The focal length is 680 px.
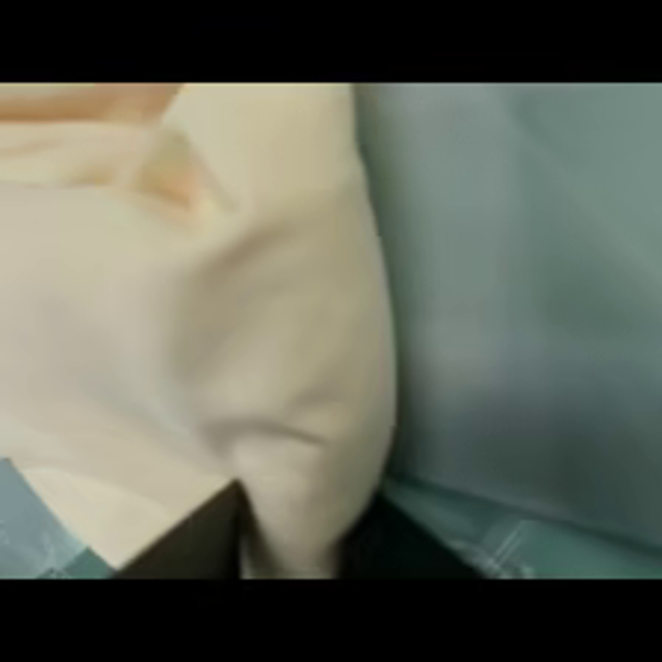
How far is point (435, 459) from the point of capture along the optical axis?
0.143 m

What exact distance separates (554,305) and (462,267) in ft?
0.055

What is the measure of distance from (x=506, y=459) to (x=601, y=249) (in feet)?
0.154

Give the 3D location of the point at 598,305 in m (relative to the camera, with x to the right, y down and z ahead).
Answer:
(0.048, -0.010, 0.104)

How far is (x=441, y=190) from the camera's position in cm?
11.4

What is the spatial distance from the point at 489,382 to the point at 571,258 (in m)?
0.029

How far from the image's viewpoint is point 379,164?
0.119 m

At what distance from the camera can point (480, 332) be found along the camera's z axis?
0.121m

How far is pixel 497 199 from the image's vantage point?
0.108m

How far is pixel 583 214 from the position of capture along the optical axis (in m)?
0.100

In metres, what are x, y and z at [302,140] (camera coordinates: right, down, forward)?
(0.003, -0.037, 0.110)

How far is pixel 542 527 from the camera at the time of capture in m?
0.133

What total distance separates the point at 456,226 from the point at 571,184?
0.020 meters

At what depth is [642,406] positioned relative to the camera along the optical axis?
0.107 m

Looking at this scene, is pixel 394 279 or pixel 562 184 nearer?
pixel 562 184

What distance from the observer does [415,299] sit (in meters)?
0.127

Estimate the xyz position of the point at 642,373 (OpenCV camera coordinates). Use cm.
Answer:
(5.4, 0.1, 10.4)

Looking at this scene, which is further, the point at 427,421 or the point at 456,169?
the point at 427,421

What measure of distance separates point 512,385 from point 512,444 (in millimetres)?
14
